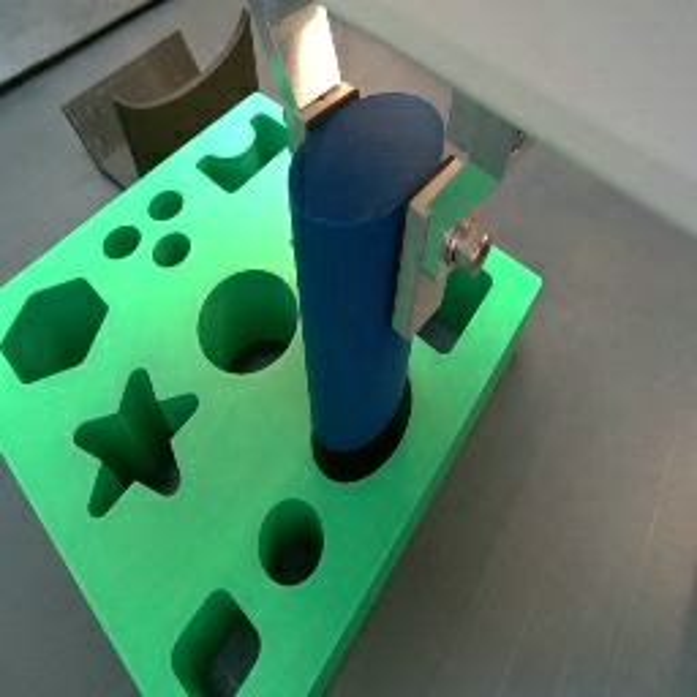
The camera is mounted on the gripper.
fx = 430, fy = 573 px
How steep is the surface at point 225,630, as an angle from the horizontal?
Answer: 88°
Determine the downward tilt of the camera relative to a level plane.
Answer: 54°
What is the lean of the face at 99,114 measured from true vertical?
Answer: 41°
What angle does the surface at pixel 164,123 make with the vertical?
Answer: 5°
